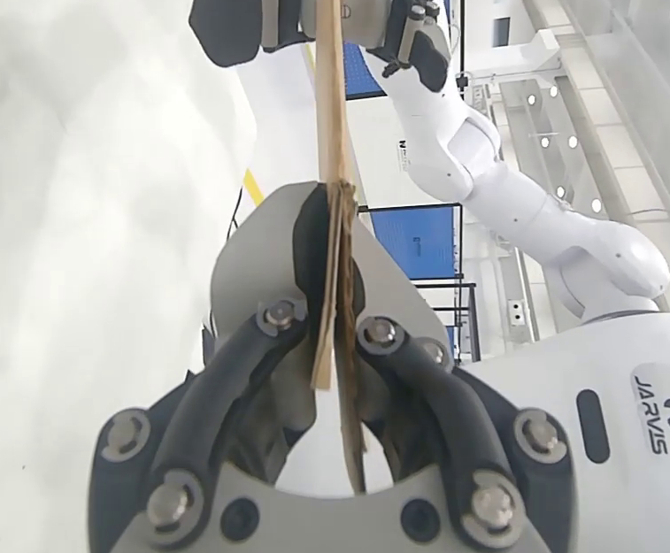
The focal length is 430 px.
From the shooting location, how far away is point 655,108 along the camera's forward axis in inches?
167.77

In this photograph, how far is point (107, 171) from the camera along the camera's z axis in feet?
1.259

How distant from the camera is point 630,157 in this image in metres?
4.593

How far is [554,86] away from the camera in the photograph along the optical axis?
5.390 metres

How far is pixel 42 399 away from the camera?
32.5 centimetres

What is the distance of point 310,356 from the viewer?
0.309 ft

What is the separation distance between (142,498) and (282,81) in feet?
9.155

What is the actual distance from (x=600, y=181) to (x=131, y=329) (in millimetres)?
5673

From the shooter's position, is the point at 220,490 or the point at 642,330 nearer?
the point at 220,490

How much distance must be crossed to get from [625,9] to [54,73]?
20.217 feet

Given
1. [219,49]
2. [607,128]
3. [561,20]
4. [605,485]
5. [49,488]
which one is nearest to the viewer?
[219,49]

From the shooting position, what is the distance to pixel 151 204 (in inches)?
17.76

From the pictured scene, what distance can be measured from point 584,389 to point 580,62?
6041 mm

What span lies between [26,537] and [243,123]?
1.905 feet

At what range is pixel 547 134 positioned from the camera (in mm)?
5508

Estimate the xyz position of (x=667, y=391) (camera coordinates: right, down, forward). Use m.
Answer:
(0.319, 0.111, 0.406)

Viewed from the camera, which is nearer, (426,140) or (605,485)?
(605,485)

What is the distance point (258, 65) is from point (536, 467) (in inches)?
97.69

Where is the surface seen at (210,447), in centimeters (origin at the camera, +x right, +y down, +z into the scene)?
(-1.9, 2.7, 6.9)

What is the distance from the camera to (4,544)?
0.291 meters

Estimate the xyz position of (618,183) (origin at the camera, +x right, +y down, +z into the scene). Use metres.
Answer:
(3.196, -1.030, 4.579)

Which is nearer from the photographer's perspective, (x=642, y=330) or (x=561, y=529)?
(x=561, y=529)

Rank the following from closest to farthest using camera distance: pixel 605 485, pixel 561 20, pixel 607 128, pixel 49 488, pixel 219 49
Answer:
pixel 219 49 < pixel 49 488 < pixel 605 485 < pixel 607 128 < pixel 561 20
